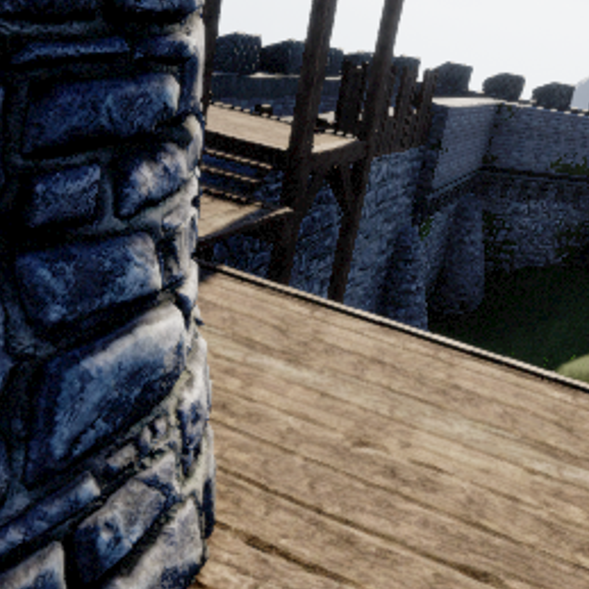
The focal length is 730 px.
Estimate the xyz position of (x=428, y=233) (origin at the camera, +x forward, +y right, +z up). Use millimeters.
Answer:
(25894, 4909, 2250)

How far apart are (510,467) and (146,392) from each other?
272cm

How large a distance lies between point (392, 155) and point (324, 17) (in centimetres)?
937

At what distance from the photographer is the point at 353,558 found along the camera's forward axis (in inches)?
144

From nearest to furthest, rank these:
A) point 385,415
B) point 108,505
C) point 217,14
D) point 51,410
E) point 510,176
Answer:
point 51,410 < point 108,505 < point 385,415 < point 217,14 < point 510,176

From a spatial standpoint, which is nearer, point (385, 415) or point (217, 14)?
point (385, 415)

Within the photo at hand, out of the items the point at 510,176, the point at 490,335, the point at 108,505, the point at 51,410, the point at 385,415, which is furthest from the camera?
the point at 510,176

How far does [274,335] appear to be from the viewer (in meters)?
6.01

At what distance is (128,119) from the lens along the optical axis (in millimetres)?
2574

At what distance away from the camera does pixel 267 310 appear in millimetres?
6494

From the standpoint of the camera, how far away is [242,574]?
3444 millimetres

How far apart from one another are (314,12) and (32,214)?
847 cm

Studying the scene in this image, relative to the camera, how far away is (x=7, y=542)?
8.00 feet

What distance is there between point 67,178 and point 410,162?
19.2 m

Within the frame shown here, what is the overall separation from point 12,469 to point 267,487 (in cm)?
187

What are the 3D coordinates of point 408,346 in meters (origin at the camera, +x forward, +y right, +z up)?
(6.27, 1.00, -0.44)

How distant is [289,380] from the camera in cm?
536

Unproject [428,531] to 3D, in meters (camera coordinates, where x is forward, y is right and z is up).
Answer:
(3.94, 0.74, -1.27)

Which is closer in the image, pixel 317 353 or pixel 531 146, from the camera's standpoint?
pixel 317 353

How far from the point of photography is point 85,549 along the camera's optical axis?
8.88ft

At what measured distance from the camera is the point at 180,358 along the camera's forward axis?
10.6 feet

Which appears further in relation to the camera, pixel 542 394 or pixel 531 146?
pixel 531 146

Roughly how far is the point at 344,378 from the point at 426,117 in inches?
659
